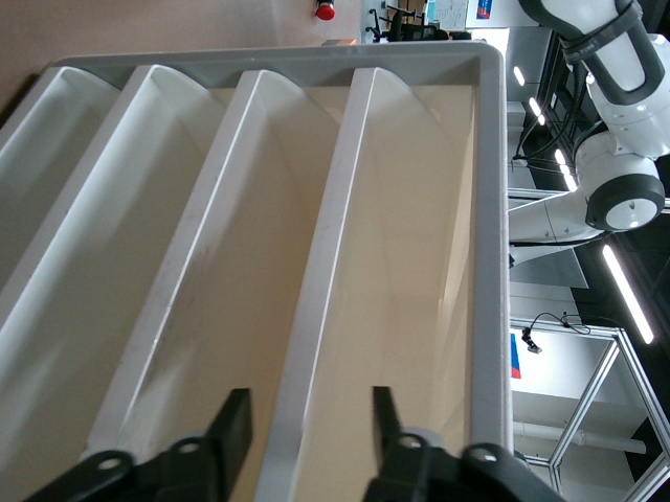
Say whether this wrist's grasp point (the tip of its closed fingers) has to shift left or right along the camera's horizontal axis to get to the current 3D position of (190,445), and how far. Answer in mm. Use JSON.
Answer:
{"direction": "left", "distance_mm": 32}

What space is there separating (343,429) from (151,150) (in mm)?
192

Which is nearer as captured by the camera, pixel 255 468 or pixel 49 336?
pixel 255 468

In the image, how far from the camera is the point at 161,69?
238 millimetres

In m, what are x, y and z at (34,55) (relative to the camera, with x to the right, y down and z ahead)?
(-0.197, -0.129, 0.261)

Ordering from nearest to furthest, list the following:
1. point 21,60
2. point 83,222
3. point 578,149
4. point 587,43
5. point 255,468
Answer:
1. point 255,468
2. point 83,222
3. point 21,60
4. point 587,43
5. point 578,149

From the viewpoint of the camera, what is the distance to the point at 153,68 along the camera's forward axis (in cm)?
23.8

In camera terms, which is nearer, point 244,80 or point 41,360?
point 41,360

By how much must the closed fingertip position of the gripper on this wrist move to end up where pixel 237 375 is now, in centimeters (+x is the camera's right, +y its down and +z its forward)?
(-4.2, 0.0, 4.5)

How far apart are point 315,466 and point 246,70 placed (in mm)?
209

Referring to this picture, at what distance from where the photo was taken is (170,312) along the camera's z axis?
16.6 cm

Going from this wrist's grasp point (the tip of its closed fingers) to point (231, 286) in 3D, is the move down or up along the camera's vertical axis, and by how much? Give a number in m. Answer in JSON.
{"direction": "up", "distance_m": 0.047}

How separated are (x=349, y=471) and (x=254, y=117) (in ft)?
0.620

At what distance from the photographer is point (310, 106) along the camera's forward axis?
0.234 meters

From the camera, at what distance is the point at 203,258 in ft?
0.611

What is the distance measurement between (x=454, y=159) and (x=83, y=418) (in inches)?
9.33

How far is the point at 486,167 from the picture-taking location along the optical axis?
0.568 ft

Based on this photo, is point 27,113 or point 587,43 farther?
point 587,43

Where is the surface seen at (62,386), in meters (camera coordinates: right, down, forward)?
(-0.131, 0.062, 0.191)

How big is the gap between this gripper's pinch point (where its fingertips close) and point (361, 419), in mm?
64

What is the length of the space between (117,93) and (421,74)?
7.52 inches

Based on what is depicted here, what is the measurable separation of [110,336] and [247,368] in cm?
7.4

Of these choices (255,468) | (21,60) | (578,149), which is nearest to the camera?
(255,468)

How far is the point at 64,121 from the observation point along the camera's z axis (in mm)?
252

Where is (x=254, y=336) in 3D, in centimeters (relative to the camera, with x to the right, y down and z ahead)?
(-4.6, 4.5, 22.6)

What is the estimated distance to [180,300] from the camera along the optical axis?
0.566ft

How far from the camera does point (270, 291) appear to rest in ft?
0.798
